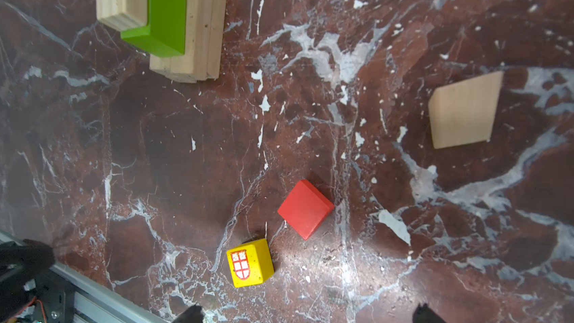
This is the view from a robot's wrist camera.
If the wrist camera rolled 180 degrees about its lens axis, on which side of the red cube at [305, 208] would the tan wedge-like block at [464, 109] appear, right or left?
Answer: left
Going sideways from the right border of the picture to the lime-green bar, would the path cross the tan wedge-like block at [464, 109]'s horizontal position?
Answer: yes
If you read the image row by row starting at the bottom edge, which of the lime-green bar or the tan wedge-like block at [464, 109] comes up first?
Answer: the tan wedge-like block
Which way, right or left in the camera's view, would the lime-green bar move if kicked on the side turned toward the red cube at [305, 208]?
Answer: left
